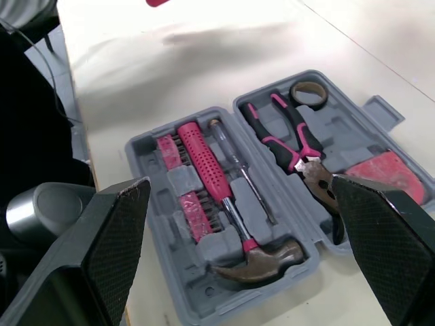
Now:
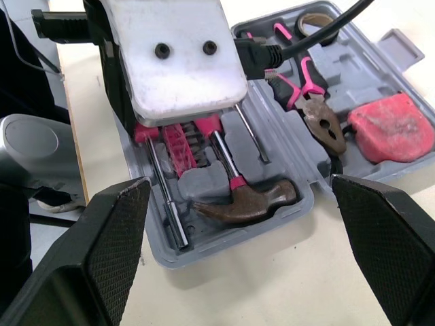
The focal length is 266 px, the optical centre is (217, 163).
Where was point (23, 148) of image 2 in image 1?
[52, 215]
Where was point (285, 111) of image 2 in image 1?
[287, 174]
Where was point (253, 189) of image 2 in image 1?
[263, 250]
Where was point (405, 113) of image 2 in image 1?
[394, 170]
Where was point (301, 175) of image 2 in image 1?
[305, 235]
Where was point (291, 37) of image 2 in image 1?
[286, 106]
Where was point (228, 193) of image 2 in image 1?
[241, 256]
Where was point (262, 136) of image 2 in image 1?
[268, 200]
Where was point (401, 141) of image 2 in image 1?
hidden
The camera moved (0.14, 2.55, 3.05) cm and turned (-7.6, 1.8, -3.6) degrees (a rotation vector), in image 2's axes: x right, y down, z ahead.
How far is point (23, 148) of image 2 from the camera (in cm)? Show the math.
In image 1: (52, 215)
Lens distortion: small
Without the rotation = (52, 215) rotated by (7.6, -1.8, 3.6) degrees = (41, 169)
Shift in y = 169 - 148 = 21 px
Pixels from centre = 169 - 163 = 6 px
Depth = (focal length × move down - pixels from centre × move ahead) / shift = (266 × 2.55 - 6 × 3.05) / 21 = (678.3 - 18.3) / 21 = 660 / 21 = 31.4 cm
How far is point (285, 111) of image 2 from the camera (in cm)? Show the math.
In image 1: (287, 174)
Lens distortion: small
Without the rotation = (287, 174) rotated by (7.6, -1.8, 3.6) degrees = (279, 143)
Shift in y = 143 - 111 = 32 px
Pixels from centre = 143 - 163 = -20 px
Depth = (focal length × move down - pixels from centre × move ahead) / shift = (266 × 2.55 - (-20) × 3.05) / 32 = (678.3 - (-61)) / 32 = 739.3 / 32 = 23.1 cm
